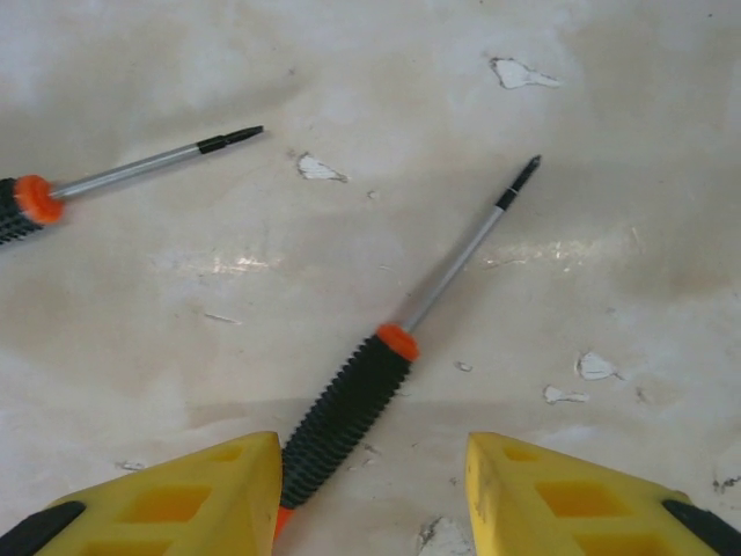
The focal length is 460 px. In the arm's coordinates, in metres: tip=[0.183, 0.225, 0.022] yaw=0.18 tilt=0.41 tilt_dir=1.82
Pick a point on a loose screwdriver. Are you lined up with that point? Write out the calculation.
Loose screwdriver: pixel (349, 418)
Spot straight below the gripper: (374, 431)
Gap right in the picture: about -0.006 m
Gap up in the picture: about 0.004 m
Picture right, in the arm's axes = (cos(yaw), sin(yaw)) = (cos(0.18), sin(0.18)) = (0.984, 0.179)
Picture up, in the arm's axes = (-sin(yaw), cos(yaw)) = (-0.179, 0.984)
Move = gap right * picture right + gap up * picture up = -0.006 * (0.984, 0.179) + 0.004 * (-0.179, 0.984) = (-0.007, 0.003) m
Goal = tip + move = (0.183, 0.225) + (-0.007, 0.003) = (0.176, 0.228) m
Distance to move = sqrt((-0.007)^2 + 0.003^2) = 0.008 m
Lined up (within 0.02 m)? 0.008 < 0.02, so yes
